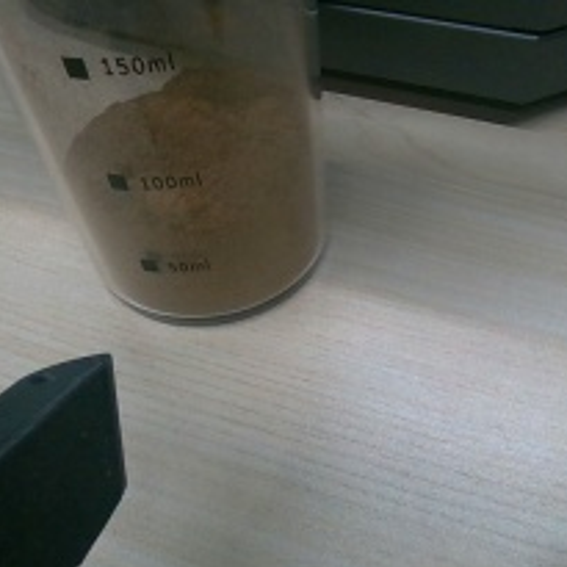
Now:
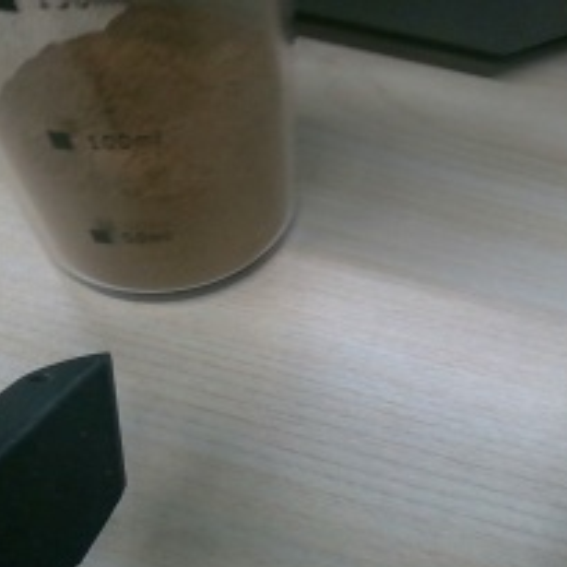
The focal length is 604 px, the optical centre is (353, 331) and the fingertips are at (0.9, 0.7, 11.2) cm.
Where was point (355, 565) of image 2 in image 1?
out of view
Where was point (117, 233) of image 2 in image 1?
[163, 263]
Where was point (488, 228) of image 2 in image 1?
[504, 261]
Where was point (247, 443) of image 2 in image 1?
[272, 453]
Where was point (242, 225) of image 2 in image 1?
[273, 257]
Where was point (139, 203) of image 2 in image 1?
[183, 236]
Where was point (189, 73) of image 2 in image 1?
[230, 125]
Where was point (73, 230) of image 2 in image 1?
[125, 260]
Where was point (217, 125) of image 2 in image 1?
[252, 169]
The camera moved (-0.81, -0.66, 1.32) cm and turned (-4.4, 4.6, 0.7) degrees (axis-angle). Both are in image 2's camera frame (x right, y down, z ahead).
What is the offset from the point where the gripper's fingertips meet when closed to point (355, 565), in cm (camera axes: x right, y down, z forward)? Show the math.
Same point in image 1: out of view, so can't triangulate
Depth by eye ≈ 12.7 cm
Right of the camera = (x - centre x) × depth / focal length = (355 - 353) × 12.7 / 604 = 0.0 cm
Down from the camera = (y - centre y) × depth / focal length = (565 - 331) × 12.7 / 604 = 4.9 cm
From the fingertips = (right, down, depth) - fingertips = (0.0, 4.9, 12.7) - (0.9, 0.7, 11.2) = (-0.9, 4.2, 1.5) cm
Would closing now pinch that exact spot? no
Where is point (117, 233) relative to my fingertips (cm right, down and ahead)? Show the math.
Same point in image 1: (163, 263)
Lens distortion: small
With the camera's turn undone = (163, 263) rotated by (4.4, -4.6, -0.7) degrees = (104, 216)
Shift in y = 216 - 233 = -17 px
Pixels from centre = 216 - 331 = -115 px
Depth = (focal length × move down - pixels from centre × move ahead) / shift = (604 × (-0.66) - (-115) × 1.32) / (-17) = (-398.64 - (-151.8)) / (-17) = -246.84 / (-17) = 14.5 cm
Right of the camera = (x - centre x) × depth / focal length = (117 - 353) × 14.5 / 604 = -5.7 cm
Down from the camera = (y - centre y) × depth / focal length = (233 - 331) × 14.5 / 604 = -2.4 cm
From the fingertips = (right, down, depth) - fingertips = (-5.7, -2.4, 14.5) - (0.9, 0.7, 11.2) = (-6.6, -3.1, 3.3) cm
Would closing now pinch that exact spot? no
